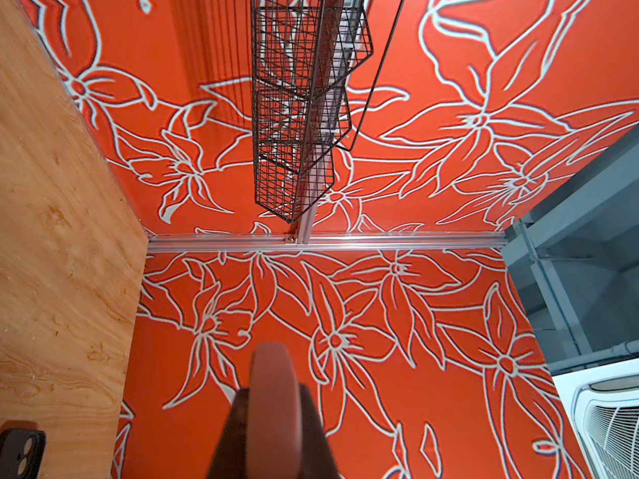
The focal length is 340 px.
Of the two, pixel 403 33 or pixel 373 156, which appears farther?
pixel 373 156

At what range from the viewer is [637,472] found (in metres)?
1.915

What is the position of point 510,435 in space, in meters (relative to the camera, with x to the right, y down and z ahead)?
(0.383, 0.376, 0.822)

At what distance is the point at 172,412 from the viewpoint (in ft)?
2.378

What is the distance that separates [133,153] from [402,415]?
748 millimetres

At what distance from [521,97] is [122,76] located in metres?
0.623

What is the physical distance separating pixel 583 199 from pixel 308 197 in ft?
7.762

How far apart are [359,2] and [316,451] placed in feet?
1.438

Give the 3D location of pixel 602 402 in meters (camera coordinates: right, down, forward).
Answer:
(1.400, 0.759, 2.077)

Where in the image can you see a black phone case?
(10, 476)

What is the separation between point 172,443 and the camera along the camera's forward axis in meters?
0.703

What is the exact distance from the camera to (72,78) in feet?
1.429

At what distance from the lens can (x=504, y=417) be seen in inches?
32.94

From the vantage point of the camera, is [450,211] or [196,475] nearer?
[196,475]

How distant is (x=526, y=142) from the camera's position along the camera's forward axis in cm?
69.4

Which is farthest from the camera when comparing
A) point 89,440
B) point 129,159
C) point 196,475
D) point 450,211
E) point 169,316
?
point 450,211

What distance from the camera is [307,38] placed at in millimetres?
443

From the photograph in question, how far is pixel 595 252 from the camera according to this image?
2882mm
